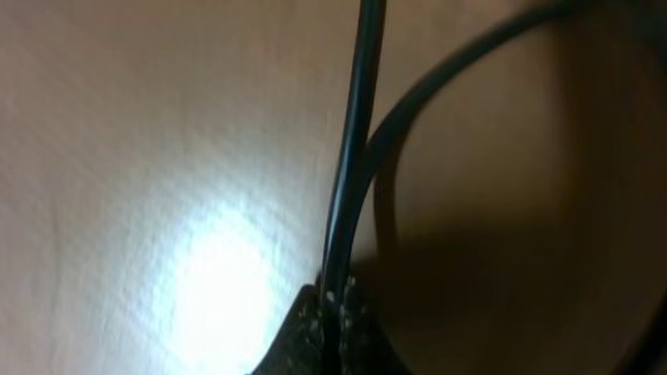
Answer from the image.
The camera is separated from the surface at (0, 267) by 111 mm.
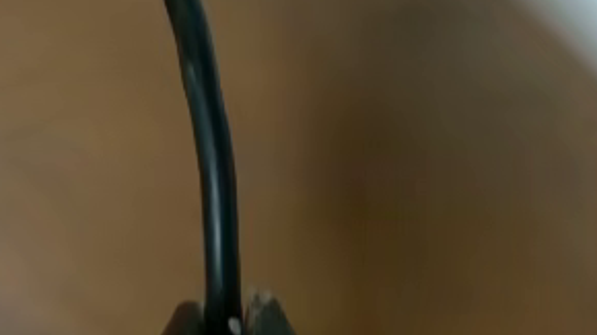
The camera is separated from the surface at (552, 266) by 427 mm.
